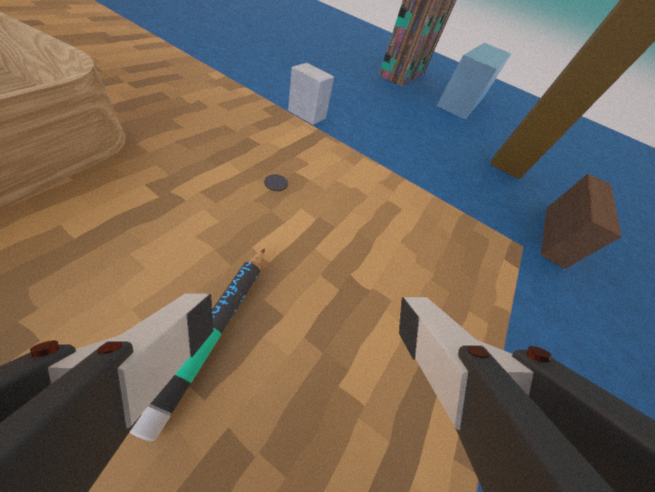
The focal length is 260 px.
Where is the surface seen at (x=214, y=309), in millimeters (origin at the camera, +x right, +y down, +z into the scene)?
(-58, 32, 132)

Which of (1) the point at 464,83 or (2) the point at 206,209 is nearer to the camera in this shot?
(2) the point at 206,209

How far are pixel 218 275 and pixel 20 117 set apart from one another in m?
0.136

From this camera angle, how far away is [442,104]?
7.547 feet

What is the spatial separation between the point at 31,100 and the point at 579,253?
5.852 feet

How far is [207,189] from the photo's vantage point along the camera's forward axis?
194 mm

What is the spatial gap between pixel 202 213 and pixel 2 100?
0.106 meters

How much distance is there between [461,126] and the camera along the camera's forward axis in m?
2.175

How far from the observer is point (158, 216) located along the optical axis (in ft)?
0.560

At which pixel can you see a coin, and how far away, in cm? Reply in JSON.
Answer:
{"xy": [275, 182], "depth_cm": 21.1}

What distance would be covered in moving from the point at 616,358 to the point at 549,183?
128.9 cm

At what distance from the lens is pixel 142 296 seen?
13.8 cm

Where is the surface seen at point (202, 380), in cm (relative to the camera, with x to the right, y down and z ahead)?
(-5.9, 6.3, 12.1)

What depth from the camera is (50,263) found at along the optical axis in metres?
0.139

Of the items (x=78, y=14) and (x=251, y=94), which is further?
(x=78, y=14)

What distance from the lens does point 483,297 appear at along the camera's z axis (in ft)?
0.609

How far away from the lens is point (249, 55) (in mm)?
2162

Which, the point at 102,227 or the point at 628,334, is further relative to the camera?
the point at 628,334

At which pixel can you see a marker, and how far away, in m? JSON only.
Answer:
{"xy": [186, 373], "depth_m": 0.113}
